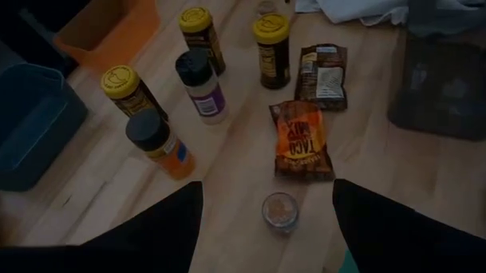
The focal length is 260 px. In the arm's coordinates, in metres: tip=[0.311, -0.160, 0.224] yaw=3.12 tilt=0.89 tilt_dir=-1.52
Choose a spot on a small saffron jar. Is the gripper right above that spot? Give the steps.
Small saffron jar: at (280, 211)
Going straight down, the gripper lands at: (273, 261)
Error right in the picture ≈ 0.011 m
Error up in the picture ≈ 0.040 m
Picture right, in the arm's axes = (cos(yaw), sin(yaw)) = (cos(3.12), sin(3.12)) = (-1.000, 0.022)
Picture up, in the arm's axes = (-sin(yaw), cos(yaw)) = (-0.022, -1.000)
Move = error right × picture right + error up × picture up = 0.011 × (-1.000, 0.022) + 0.040 × (-0.022, -1.000) = (-0.012, -0.040) m
Goal = tip + move = (0.311, -0.160) + (-0.012, -0.040) = (0.299, -0.200) m
Length of the move = √((-0.012)² + (-0.040)²) = 0.042 m
Lined up (within 0.02 m)? 0.042 ≥ 0.02, so no
